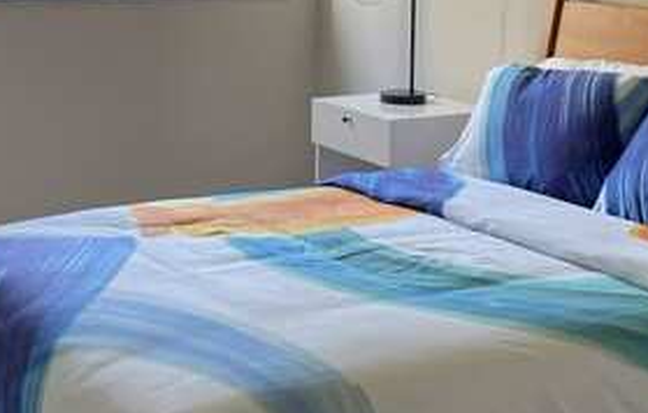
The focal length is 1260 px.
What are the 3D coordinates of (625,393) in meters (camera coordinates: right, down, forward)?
(0.50, 0.31, 2.13)

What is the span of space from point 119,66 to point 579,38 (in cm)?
170

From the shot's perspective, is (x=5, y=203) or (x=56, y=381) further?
(x=5, y=203)

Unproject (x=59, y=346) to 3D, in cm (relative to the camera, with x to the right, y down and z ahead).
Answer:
(-45, 24, 212)

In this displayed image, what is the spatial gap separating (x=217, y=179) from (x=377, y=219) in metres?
1.93

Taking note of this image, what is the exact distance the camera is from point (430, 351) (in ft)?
6.69

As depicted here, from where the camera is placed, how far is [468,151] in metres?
3.37

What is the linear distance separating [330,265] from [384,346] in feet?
1.61

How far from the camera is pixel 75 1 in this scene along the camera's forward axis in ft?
14.2

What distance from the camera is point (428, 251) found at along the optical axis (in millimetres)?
2631

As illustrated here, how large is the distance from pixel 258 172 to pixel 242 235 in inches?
83.8

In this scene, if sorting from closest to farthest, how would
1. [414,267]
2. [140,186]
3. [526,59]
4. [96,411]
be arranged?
[96,411] < [414,267] < [526,59] < [140,186]

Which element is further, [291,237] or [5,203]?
[5,203]

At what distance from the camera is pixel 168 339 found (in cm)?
208

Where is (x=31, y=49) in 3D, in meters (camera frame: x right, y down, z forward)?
(-1.01, -0.54, 4.30)

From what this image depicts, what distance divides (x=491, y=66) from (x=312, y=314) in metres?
2.05

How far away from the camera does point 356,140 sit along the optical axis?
404cm

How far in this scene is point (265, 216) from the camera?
292 cm

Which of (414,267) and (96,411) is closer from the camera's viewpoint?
(96,411)

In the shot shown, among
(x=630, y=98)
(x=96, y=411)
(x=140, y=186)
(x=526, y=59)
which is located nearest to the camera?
(x=96, y=411)

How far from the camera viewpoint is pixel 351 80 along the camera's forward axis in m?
4.73

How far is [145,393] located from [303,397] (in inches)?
9.4

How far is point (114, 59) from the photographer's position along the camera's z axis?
4.46 m
